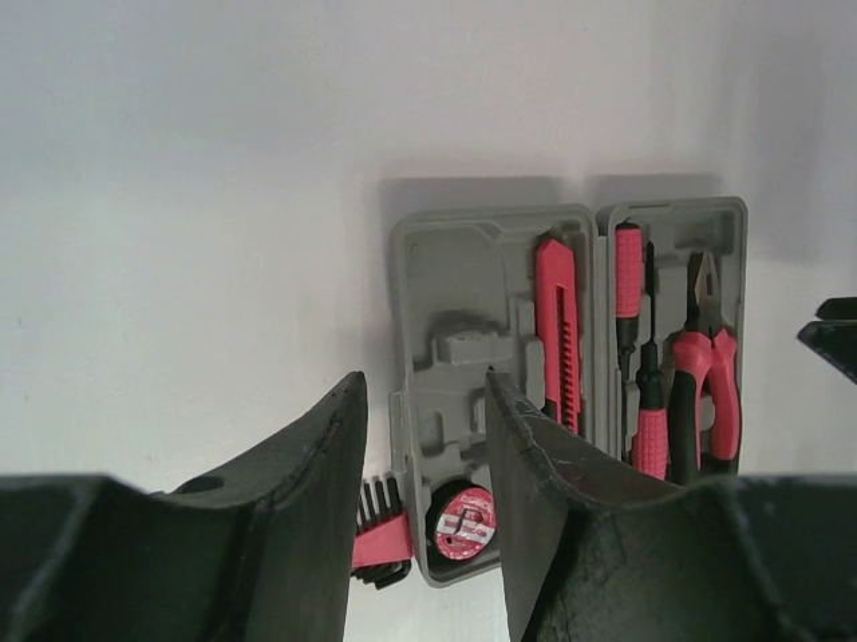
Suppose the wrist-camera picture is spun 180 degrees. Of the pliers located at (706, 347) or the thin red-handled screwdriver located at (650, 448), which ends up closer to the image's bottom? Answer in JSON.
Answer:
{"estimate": "the pliers"}
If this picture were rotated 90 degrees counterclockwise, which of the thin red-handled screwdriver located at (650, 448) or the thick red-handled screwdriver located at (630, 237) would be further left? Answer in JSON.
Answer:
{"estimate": "the thick red-handled screwdriver"}
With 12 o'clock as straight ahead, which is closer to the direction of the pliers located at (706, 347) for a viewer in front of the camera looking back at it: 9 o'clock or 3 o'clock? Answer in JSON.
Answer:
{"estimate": "9 o'clock"}
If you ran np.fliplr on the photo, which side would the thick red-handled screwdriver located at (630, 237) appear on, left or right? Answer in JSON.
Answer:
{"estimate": "left"}
